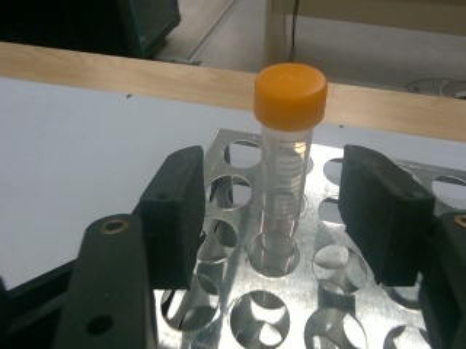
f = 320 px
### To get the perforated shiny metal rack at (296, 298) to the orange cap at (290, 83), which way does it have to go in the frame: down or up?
up

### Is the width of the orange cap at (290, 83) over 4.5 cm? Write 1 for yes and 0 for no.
0

